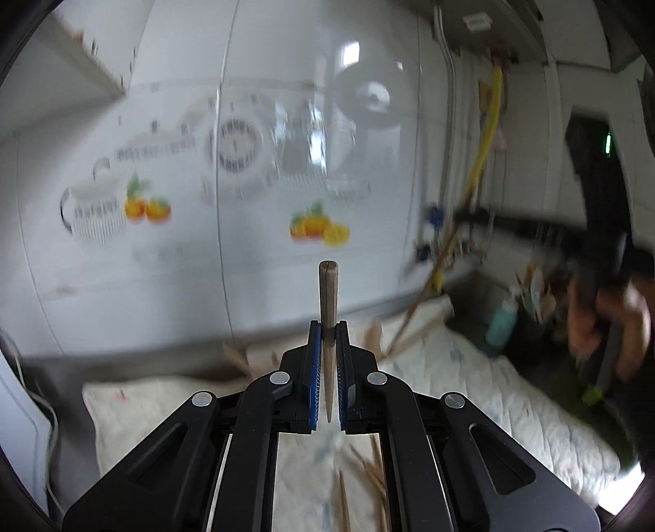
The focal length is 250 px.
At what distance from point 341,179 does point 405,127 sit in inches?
6.20

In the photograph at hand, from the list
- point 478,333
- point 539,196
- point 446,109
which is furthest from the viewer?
point 478,333

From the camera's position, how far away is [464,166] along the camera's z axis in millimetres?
480

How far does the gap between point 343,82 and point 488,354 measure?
0.63 m

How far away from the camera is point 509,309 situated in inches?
19.27

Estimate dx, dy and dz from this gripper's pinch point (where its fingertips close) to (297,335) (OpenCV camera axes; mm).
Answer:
(-53, 81, 271)

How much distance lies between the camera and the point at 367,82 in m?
0.31

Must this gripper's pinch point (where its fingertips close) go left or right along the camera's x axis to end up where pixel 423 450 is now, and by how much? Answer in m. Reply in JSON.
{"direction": "right", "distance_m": 0.023}

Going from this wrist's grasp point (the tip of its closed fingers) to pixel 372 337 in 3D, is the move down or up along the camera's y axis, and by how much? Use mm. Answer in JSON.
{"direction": "down", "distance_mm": 75}

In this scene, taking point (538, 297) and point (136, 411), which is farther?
point (538, 297)

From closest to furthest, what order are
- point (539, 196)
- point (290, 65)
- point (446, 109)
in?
point (290, 65)
point (446, 109)
point (539, 196)

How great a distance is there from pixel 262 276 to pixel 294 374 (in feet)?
0.93

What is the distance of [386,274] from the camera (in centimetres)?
47.3

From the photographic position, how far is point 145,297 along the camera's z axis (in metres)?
0.28

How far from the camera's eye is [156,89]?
19.1cm

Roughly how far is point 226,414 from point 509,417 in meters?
0.49

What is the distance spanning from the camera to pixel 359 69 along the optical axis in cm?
29.8

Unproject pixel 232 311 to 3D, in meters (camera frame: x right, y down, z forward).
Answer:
(-0.145, 0.069, 0.350)

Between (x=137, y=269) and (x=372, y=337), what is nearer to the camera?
(x=137, y=269)

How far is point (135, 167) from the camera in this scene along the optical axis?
21.7 cm

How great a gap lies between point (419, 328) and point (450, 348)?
9.1 cm

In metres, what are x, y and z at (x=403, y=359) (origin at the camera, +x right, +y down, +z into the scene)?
(0.152, 0.196, 0.483)

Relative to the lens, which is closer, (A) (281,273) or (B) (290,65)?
(B) (290,65)

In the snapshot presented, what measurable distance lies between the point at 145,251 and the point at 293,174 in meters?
0.22

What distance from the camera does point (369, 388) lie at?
0.245 ft

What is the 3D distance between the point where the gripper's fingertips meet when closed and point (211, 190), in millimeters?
243

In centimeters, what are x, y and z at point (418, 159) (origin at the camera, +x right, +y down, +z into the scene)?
(16.1, -19.2, 41.2)
